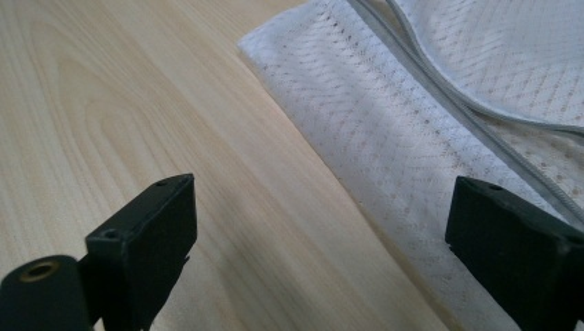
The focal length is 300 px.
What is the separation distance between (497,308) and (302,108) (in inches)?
4.01

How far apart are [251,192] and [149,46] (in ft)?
0.35

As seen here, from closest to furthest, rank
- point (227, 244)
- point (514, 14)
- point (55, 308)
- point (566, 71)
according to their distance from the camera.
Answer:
point (55, 308) < point (227, 244) < point (566, 71) < point (514, 14)

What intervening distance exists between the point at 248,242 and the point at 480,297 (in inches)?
3.19

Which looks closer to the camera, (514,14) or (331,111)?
(331,111)

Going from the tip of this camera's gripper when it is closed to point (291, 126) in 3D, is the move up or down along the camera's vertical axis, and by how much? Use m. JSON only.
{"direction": "up", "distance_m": 0.024}

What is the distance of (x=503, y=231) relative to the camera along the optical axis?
0.224ft

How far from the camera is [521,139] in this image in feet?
0.41

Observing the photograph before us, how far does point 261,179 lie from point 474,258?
0.08m

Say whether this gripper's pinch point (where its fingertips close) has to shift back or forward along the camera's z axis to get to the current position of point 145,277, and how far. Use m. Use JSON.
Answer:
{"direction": "back", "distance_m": 0.051}

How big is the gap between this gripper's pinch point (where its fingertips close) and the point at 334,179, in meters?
0.01

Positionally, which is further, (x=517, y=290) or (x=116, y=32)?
(x=116, y=32)

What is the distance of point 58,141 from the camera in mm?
137

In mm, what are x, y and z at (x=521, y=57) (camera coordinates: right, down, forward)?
(111, -52, 144)

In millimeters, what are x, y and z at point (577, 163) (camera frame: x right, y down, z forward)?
(115, -1, 120)

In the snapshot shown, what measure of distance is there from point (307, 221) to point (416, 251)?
0.133 feet

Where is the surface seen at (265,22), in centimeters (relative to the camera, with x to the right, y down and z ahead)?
(-1.5, -8.0, 16.8)

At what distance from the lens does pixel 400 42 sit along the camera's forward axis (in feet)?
0.48

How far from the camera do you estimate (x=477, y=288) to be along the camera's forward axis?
9.9 centimetres

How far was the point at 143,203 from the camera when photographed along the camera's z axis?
0.224ft

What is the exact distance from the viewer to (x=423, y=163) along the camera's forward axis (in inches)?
4.79

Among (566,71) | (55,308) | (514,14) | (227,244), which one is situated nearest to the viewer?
(55,308)

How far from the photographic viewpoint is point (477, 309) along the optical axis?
3.82 inches

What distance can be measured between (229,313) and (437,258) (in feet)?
0.24

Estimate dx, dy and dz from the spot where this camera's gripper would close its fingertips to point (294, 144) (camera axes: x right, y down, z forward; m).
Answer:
(-0.008, -0.016, 0.019)

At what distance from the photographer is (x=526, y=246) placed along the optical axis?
0.06 m

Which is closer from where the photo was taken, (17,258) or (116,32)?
(17,258)
